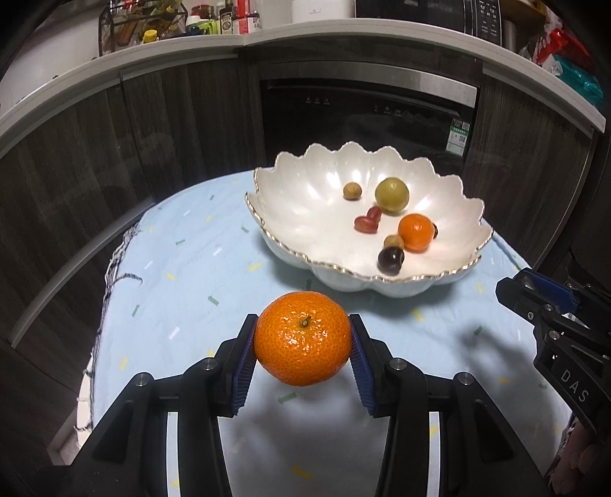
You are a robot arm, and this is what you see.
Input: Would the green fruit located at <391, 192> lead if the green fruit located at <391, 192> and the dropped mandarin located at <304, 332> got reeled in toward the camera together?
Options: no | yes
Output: no
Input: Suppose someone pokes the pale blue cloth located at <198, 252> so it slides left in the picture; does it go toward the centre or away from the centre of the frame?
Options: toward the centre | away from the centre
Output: away from the centre
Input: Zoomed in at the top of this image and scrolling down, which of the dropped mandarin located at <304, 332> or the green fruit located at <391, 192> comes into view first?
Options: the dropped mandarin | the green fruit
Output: the green fruit
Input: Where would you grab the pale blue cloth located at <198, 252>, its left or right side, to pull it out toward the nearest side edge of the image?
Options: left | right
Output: left
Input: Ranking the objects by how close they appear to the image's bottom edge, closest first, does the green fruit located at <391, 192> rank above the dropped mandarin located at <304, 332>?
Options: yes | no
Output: no
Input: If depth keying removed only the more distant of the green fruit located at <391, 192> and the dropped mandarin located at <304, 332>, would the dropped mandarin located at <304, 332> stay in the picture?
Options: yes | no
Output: yes
